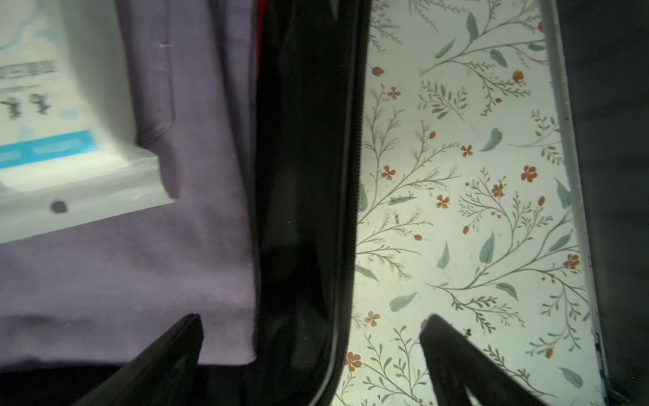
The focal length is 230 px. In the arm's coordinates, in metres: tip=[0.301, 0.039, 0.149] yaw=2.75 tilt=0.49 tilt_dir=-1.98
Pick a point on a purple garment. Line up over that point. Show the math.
Purple garment: at (100, 284)
Spot straight below the gripper: (309, 254)
Gap right in the image ≈ -0.118 m
Gap up in the image ≈ 0.006 m, ignoring height (the point only appears below the landing spot because of the viewpoint)
Image right, in the arm's axes = (cos(yaw), sin(yaw)) = (cos(2.75), sin(2.75)) = (-0.924, 0.382)
Image up, in the arm's axes = (-sin(yaw), cos(yaw)) = (-0.382, -0.924)
Move = gap right · image right + gap up · image up = -0.118 · (-0.924, 0.382) + 0.006 · (-0.382, -0.924) = (0.107, -0.051) m
Target = tip + move = (0.301, 0.039) + (0.107, -0.051) = (0.408, -0.012) m
Distance to move = √(0.107² + (-0.051)²) = 0.119 m
Already lined up (within 0.02 m)? 0.119 ≥ 0.02, so no
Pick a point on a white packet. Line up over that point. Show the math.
White packet: at (75, 168)
Spot straight below the gripper: (309, 254)
Gap right in the image ≈ -0.119 m
Gap up in the image ≈ 0.066 m
Image right, in the arm's axes = (cos(yaw), sin(yaw)) = (cos(2.75), sin(2.75)) = (-0.924, 0.382)
Image up, in the arm's axes = (-sin(yaw), cos(yaw)) = (-0.382, -0.924)
Move = gap right · image right + gap up · image up = -0.119 · (-0.924, 0.382) + 0.066 · (-0.382, -0.924) = (0.085, -0.106) m
Target = tip + move = (0.301, 0.039) + (0.085, -0.106) = (0.386, -0.067) m
Distance to move = √(0.085² + (-0.106)²) = 0.136 m
Already lined up (within 0.02 m)? 0.136 ≥ 0.02, so no
